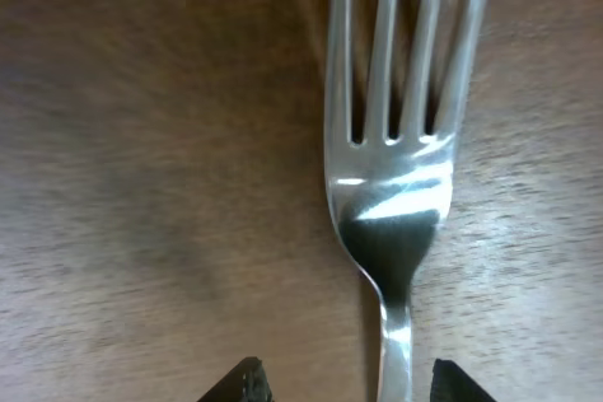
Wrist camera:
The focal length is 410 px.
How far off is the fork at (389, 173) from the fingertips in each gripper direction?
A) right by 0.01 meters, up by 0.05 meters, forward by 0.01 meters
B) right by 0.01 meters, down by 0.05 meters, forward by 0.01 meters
A)
